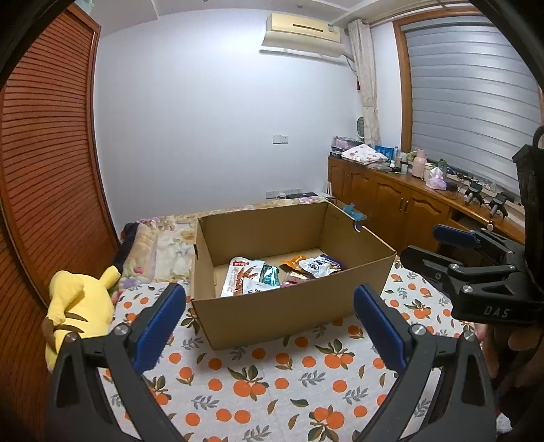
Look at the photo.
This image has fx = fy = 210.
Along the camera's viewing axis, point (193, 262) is 28.4 cm out.
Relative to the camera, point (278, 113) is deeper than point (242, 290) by 155.4 cm.
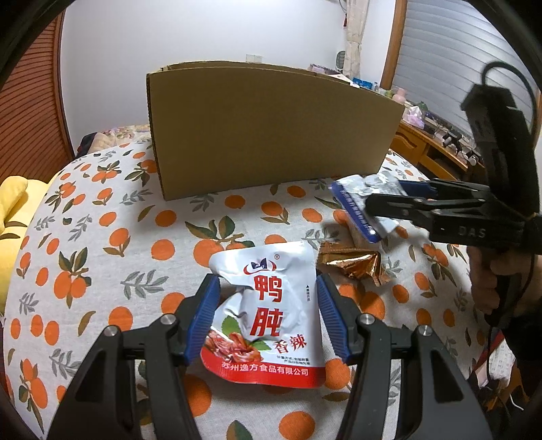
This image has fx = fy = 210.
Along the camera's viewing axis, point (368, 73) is 151.0 cm out.
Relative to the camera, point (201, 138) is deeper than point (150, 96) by 4.4 cm.
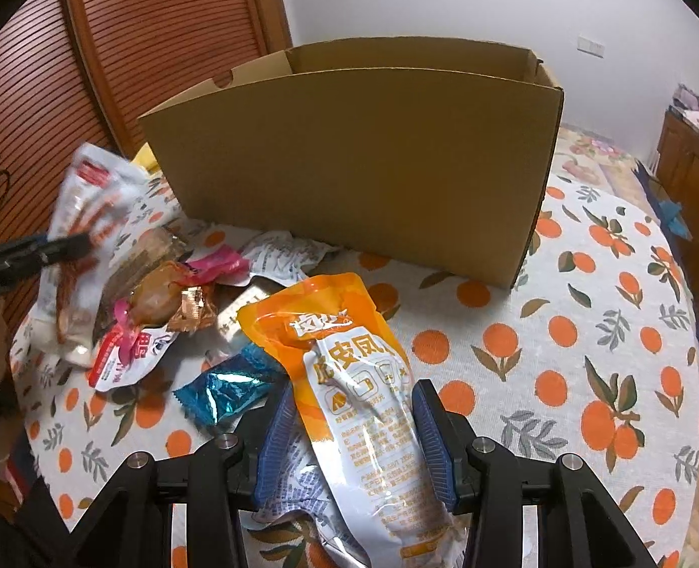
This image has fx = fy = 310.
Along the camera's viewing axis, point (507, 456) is 6.5 cm out.
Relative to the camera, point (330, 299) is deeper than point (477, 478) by 7.4 cm.
